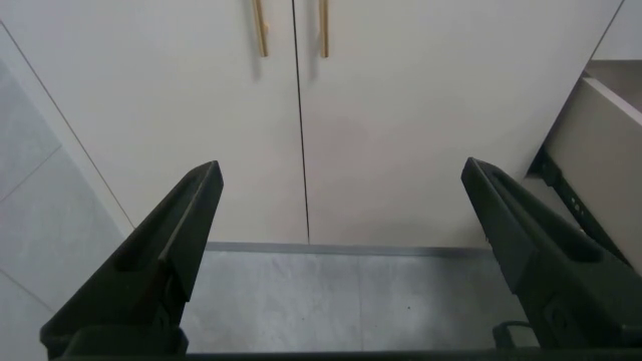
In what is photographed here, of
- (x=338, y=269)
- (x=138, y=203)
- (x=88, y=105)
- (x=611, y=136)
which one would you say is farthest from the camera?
(x=338, y=269)

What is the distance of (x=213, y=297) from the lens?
75.0 cm

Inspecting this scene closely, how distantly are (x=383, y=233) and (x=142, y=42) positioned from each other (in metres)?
0.551

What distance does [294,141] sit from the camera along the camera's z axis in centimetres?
54.8

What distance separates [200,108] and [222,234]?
30.9cm

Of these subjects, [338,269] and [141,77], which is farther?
[338,269]

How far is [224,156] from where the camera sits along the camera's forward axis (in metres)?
0.572

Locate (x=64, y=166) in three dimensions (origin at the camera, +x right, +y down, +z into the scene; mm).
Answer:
(-445, -29, 571)

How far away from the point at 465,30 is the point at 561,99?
20.0 centimetres

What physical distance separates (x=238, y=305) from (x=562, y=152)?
0.695m

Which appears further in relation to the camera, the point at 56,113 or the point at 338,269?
the point at 338,269

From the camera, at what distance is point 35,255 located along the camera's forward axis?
0.529m

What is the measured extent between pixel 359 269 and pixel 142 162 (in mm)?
528

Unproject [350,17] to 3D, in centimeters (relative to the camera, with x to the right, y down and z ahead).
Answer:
(4.0, -21.0, 41.3)

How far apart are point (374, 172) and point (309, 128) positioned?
149mm

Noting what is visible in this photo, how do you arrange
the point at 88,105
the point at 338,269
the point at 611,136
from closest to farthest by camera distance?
the point at 611,136 < the point at 88,105 < the point at 338,269

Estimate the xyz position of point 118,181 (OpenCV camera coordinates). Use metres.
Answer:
(-0.376, -0.005, 0.614)

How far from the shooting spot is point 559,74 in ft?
1.514

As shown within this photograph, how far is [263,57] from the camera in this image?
1.480 ft

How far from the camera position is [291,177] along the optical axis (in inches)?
23.83

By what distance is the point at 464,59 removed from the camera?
448 mm

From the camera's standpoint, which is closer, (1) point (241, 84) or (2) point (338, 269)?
(1) point (241, 84)

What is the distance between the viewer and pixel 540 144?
0.546 metres
